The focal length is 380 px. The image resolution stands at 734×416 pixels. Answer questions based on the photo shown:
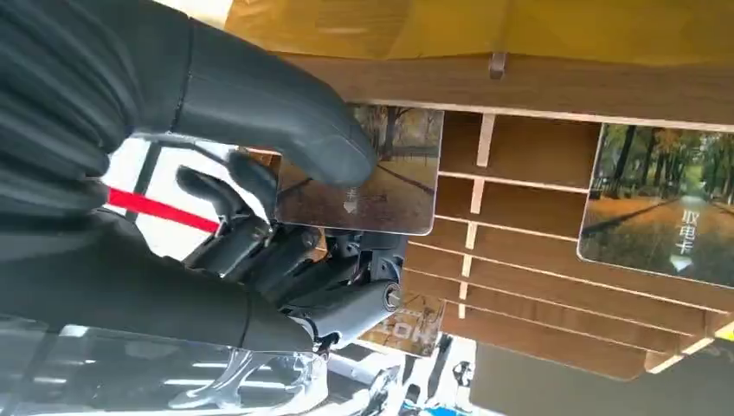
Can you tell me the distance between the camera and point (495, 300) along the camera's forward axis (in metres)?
0.245

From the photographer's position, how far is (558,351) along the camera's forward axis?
0.249 m

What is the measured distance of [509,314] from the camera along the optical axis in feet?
0.792

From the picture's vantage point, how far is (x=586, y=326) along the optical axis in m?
0.230
